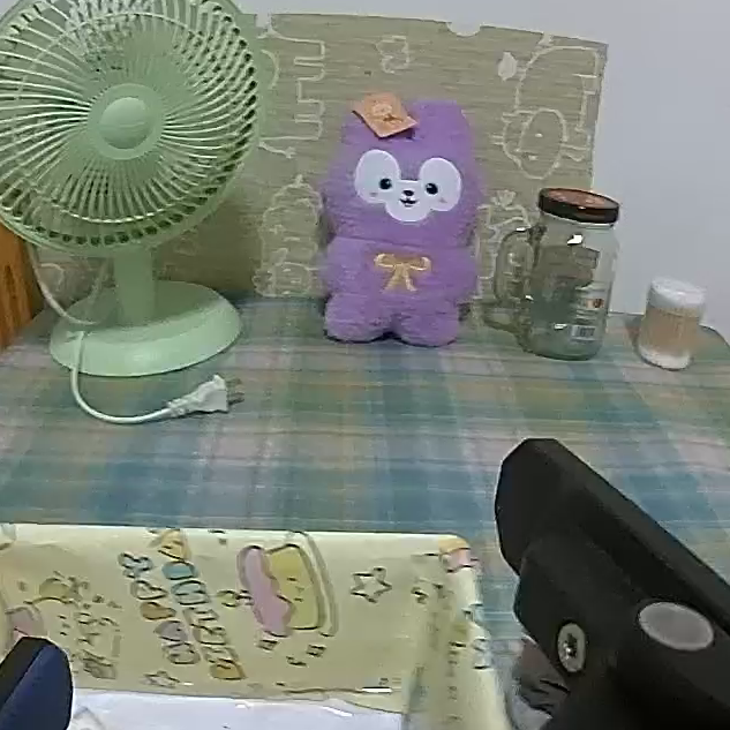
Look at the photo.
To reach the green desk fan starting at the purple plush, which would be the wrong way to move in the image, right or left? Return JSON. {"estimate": "right"}
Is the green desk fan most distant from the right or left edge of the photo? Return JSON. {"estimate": "right"}
